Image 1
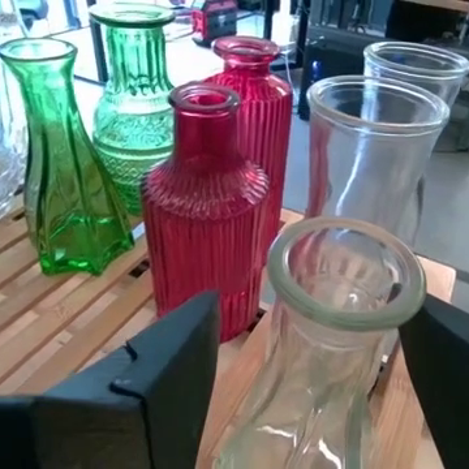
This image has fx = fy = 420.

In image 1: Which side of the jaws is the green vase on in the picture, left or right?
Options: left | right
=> left
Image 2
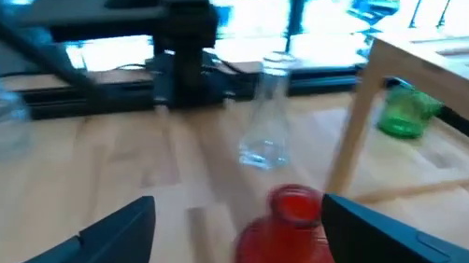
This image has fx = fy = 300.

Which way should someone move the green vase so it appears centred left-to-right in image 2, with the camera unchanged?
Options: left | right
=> left
